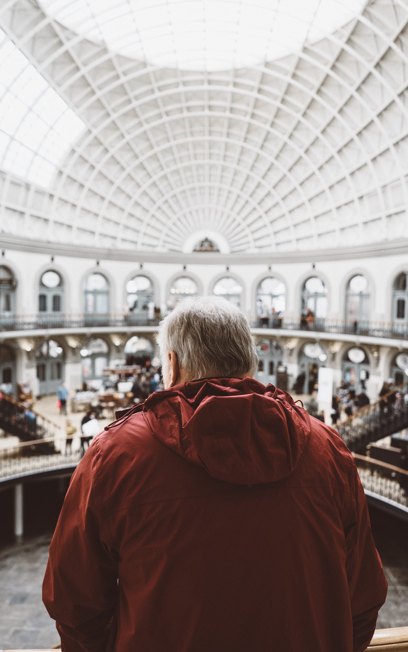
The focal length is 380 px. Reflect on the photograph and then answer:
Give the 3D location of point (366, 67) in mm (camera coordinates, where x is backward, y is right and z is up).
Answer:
(-17609, 7567, 12071)

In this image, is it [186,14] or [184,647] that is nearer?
[184,647]

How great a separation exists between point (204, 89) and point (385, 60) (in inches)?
394

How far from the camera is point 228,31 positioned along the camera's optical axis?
1928 centimetres

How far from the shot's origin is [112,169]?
26.4 meters

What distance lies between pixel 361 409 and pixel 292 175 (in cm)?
1739

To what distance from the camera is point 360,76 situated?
18656mm

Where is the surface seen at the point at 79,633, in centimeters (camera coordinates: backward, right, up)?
(-144, -47, -117)

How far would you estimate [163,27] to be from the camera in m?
18.9

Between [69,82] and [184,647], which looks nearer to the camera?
[184,647]

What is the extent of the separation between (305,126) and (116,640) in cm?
2671

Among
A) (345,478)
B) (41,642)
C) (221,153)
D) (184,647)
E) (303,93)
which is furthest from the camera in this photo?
(221,153)

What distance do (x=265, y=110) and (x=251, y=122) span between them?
1.11 meters

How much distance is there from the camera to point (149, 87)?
2217cm

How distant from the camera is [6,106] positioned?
61.9 feet

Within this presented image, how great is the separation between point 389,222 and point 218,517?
24.2 metres

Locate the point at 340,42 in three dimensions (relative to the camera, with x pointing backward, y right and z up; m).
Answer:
(-17.00, 6.15, 12.78)

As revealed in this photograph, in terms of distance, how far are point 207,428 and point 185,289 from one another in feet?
95.6

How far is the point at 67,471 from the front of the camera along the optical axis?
1473 centimetres

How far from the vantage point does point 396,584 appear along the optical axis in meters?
12.2

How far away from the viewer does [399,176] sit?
65.4 ft

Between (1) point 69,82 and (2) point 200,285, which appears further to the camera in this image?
(2) point 200,285

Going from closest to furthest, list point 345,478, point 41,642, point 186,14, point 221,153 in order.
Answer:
point 345,478 → point 41,642 → point 186,14 → point 221,153
